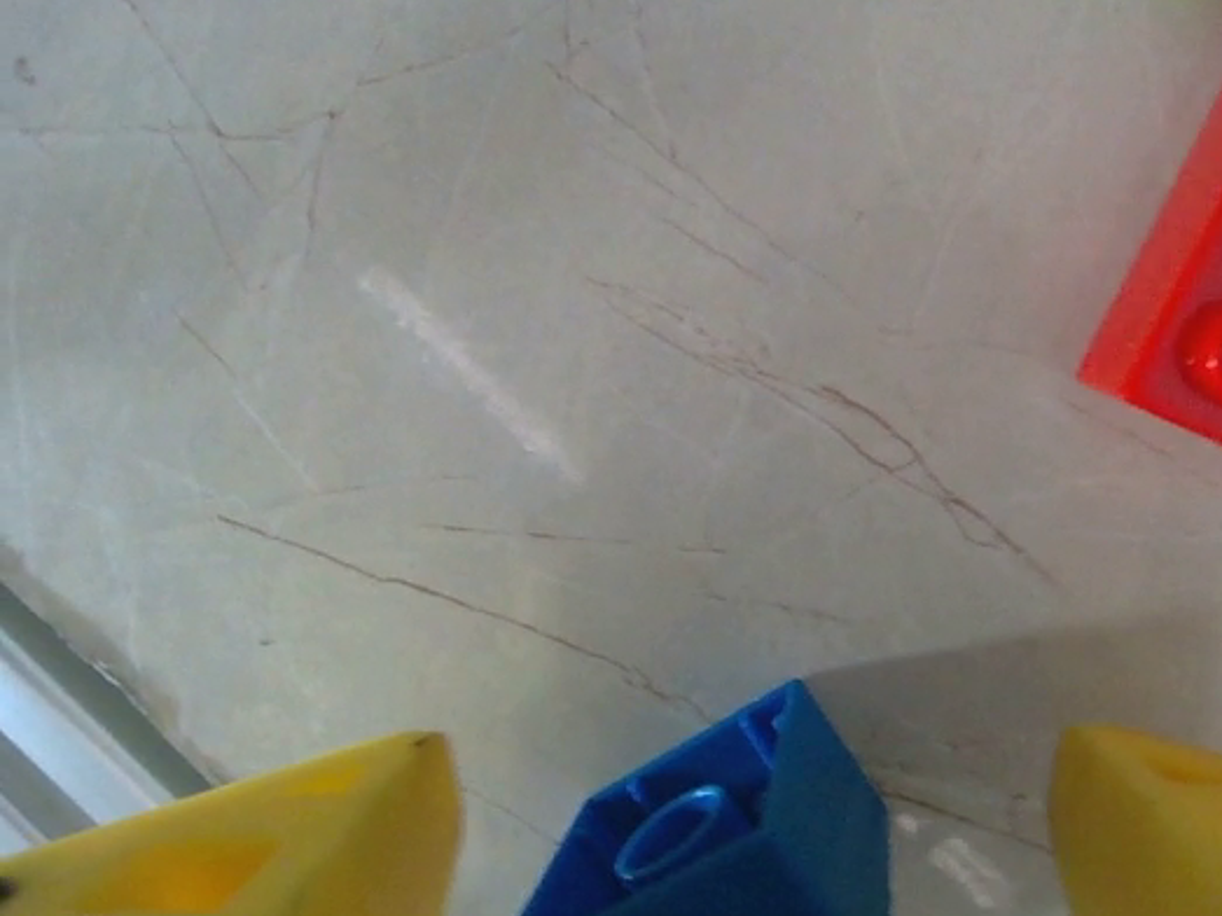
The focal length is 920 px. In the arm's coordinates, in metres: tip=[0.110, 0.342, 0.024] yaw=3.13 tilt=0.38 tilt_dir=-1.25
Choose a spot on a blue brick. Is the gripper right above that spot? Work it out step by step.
Blue brick: at (704, 896)
Spot straight below the gripper: (751, 777)
Gap right in the image ≈ -0.001 m
Gap up in the image ≈ -0.002 m
Image right, in the arm's axes = (cos(yaw), sin(yaw)) = (cos(3.13), sin(3.13)) = (-1.000, 0.012)
Image up, in the arm's axes = (-sin(yaw), cos(yaw)) = (-0.012, -1.000)
Move = gap right · image right + gap up · image up = -0.001 · (-1.000, 0.012) + (-0.002) · (-0.012, -1.000) = (0.001, 0.002) m
Goal = tip + move = (0.110, 0.342) + (0.001, 0.002) = (0.111, 0.344) m
Distance to move = √(0.001² + 0.002²) = 0.002 m
Lined up (within 0.02 m)? 0.002 < 0.02, so yes
